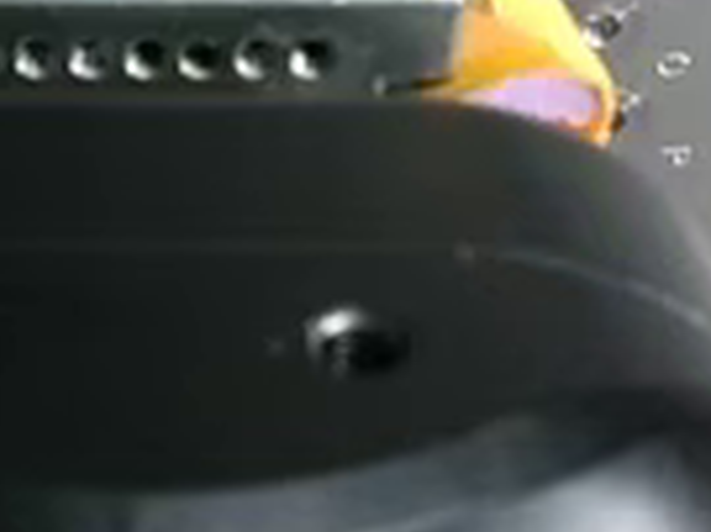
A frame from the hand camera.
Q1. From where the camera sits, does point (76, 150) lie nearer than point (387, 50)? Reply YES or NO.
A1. YES.

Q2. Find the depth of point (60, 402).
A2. Approximately 7 centimetres.

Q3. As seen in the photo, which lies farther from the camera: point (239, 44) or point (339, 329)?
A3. Point (239, 44).

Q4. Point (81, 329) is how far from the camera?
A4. Approximately 8 centimetres.

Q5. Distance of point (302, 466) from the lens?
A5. Approximately 7 centimetres.

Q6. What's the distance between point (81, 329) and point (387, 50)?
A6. Approximately 5 centimetres.

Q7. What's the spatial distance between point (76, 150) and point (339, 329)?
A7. Approximately 2 centimetres.

